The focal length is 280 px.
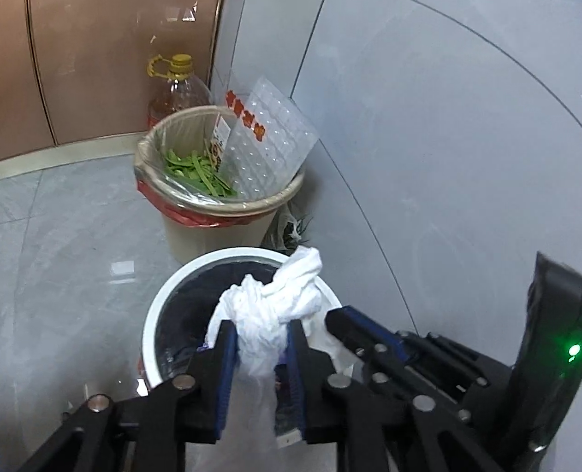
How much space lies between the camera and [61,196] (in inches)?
22.95

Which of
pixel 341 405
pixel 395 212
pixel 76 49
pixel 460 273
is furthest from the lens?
pixel 76 49

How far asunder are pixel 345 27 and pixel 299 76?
6.79 inches

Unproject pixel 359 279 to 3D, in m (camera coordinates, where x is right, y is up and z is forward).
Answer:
(0.107, -0.066, 0.428)

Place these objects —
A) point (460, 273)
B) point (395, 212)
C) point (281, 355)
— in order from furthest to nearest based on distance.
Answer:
point (395, 212)
point (460, 273)
point (281, 355)

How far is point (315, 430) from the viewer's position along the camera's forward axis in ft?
0.21

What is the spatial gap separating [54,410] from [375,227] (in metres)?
0.67

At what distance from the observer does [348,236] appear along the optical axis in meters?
0.45

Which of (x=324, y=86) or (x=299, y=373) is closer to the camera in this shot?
(x=299, y=373)

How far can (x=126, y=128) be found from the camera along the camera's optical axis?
638 millimetres

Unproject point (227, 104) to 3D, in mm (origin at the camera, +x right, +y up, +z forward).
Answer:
(-100, 219, 426)

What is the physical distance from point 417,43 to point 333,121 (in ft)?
0.69

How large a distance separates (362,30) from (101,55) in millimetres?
553

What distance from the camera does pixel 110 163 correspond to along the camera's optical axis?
688 mm

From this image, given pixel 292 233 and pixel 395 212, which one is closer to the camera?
pixel 395 212

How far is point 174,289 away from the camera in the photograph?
30.0cm

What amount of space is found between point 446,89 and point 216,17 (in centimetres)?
52.8

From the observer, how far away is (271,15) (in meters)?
0.39

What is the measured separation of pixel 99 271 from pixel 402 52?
684 mm

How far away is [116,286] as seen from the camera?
0.52m

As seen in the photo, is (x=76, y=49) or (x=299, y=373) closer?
(x=299, y=373)

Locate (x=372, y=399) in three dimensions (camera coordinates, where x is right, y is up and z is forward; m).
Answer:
(0.025, -0.046, 0.070)

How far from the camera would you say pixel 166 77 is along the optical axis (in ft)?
1.57
